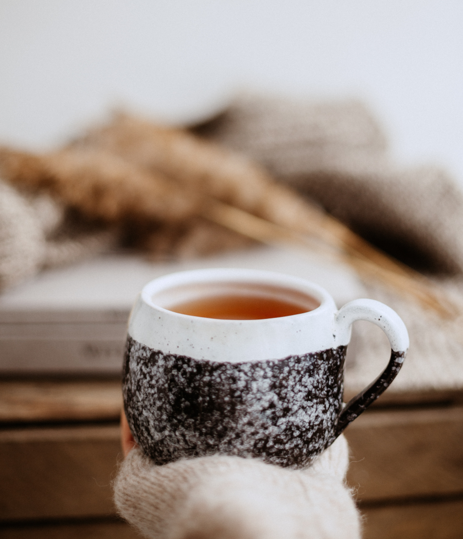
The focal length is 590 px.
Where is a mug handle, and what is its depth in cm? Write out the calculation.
Pixel: (395, 358)
Edge pixels: (336, 437), (378, 301)
Apparent span = √((378 − 336)² + (437 − 301)²) = 142 px
Real span ≈ 6.3 cm
Depth = focal length × real span / apparent span = 590 × 6.3 / 142 = 26.2 cm
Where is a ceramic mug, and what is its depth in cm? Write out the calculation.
Pixel: (246, 370)
Edge pixels: (123, 379), (403, 359)
Apparent span = √((403 − 123)² + (379 − 359)²) = 281 px
Real span ≈ 11.9 cm
Depth = focal length × real span / apparent span = 590 × 11.9 / 281 = 25.0 cm
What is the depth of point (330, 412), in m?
0.264
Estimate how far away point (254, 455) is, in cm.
25.0
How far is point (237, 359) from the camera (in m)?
0.242
